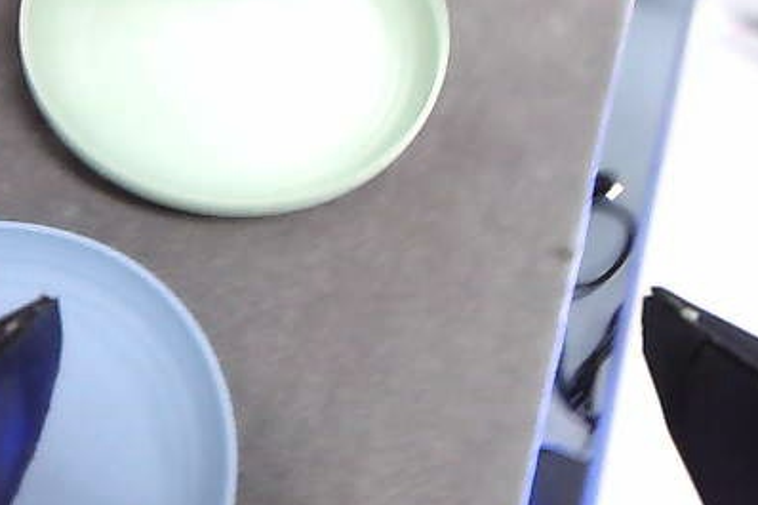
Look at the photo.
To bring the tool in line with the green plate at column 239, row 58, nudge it left.
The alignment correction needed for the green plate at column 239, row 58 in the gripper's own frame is 60 mm left and 43 mm down.
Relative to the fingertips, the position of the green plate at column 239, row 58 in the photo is higher.
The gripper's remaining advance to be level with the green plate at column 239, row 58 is 330 mm.
